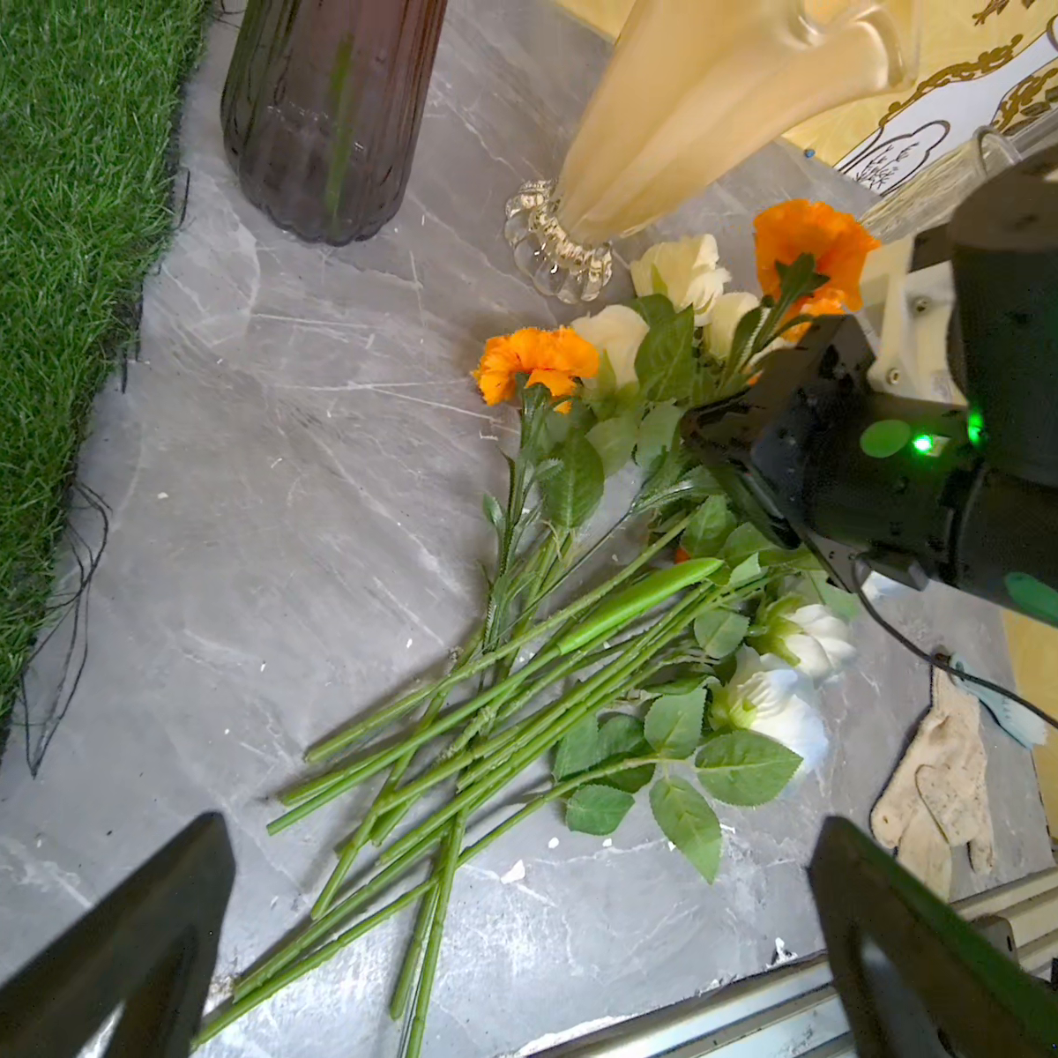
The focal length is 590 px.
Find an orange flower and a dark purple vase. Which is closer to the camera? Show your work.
Orange flower: at (551, 358), depth ≈ 35.6 cm
Dark purple vase: at (328, 78), depth ≈ 26.9 cm
Comparison: 26.9 < 35.6
Closer: dark purple vase
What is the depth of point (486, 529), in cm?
36.0
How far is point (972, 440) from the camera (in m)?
0.170
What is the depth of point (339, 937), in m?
0.267
